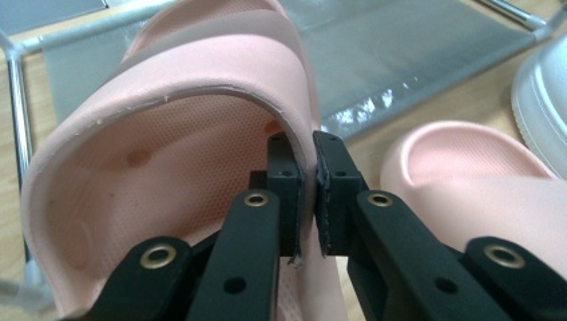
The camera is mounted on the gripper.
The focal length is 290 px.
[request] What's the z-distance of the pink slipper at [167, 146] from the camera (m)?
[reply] About 0.147 m.
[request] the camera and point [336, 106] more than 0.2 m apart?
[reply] Yep.
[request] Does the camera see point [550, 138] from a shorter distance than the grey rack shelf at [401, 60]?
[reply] Yep.
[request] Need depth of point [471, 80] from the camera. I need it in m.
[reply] About 0.263 m.
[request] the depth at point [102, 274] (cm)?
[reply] About 11.8 cm.
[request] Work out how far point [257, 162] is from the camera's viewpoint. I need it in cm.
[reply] About 15.3 cm.
